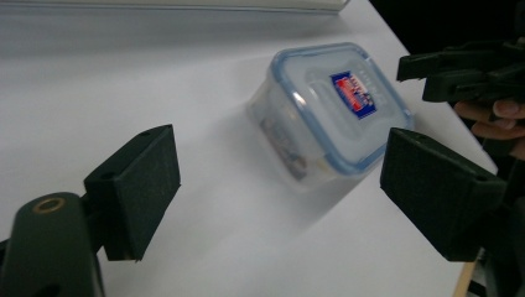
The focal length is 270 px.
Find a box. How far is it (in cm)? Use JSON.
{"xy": [337, 105], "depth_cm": 17.4}
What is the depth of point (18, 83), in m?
0.134
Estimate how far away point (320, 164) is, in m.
0.164
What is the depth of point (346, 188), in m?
0.222
